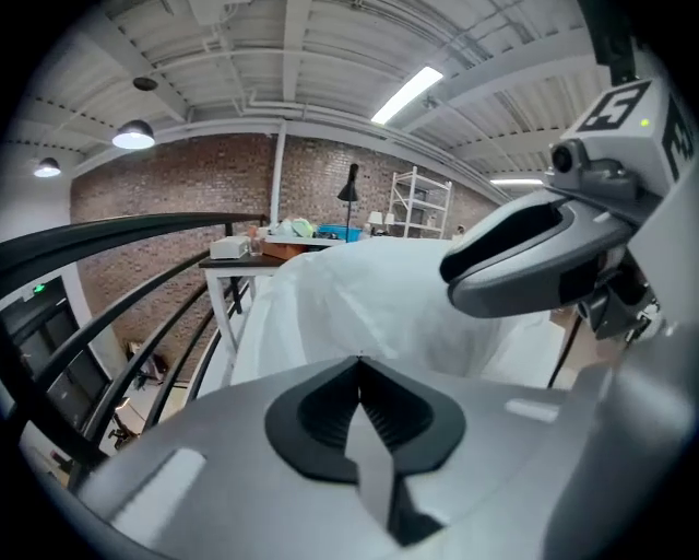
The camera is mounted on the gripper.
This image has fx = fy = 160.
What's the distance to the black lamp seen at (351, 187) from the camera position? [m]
0.85

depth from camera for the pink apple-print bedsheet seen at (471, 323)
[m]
No pink apple-print bedsheet in view

